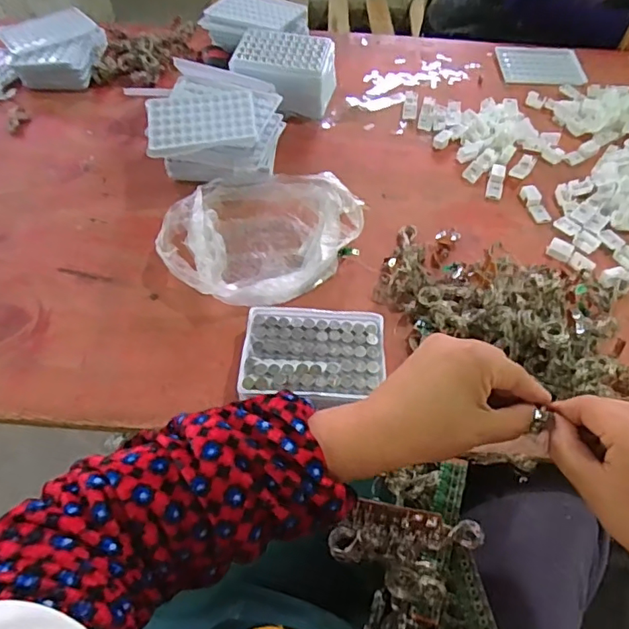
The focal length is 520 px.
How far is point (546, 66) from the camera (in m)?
0.828
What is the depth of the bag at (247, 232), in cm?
57.3
